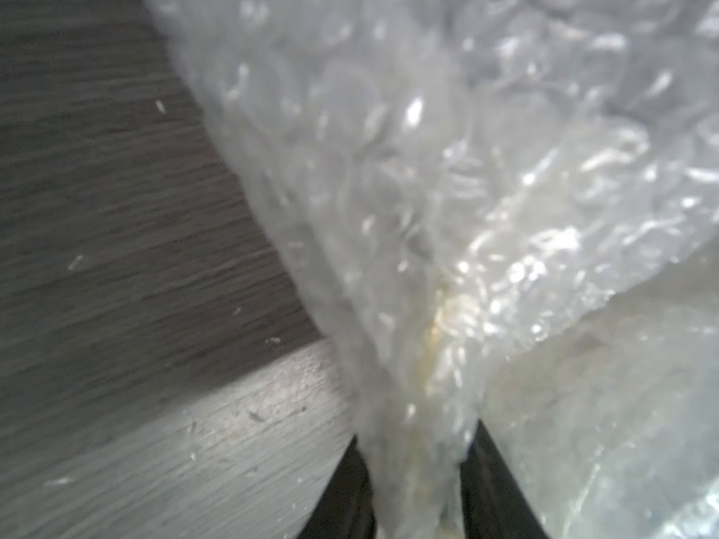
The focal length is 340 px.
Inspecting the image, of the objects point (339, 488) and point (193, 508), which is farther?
point (193, 508)

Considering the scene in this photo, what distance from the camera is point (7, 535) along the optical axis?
0.106m

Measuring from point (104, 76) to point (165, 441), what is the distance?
0.094 metres

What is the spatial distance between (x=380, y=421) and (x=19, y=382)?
89mm

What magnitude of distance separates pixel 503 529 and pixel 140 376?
0.325 ft

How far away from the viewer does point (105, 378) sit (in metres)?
0.105

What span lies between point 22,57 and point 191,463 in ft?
0.351

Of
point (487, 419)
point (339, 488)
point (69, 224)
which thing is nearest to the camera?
point (339, 488)

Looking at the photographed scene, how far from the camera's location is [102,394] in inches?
4.15

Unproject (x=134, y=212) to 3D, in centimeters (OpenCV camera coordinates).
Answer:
(-5.7, -1.4, 9.8)

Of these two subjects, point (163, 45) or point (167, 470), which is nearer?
point (163, 45)

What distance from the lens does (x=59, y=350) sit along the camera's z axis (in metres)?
0.100

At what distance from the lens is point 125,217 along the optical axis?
0.098 metres

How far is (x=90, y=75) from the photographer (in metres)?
0.089

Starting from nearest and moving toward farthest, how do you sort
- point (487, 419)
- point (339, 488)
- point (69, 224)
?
point (339, 488) < point (69, 224) < point (487, 419)

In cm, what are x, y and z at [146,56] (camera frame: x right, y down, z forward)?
(-5.1, -5.0, 9.1)

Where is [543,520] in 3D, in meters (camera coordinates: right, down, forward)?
(0.060, 0.076, 0.106)

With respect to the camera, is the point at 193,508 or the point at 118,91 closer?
the point at 118,91

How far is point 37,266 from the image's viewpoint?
3.71 inches

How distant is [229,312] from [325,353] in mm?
34

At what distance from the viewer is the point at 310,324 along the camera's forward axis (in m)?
0.121

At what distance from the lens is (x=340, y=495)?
71 millimetres

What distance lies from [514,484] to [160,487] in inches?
4.08
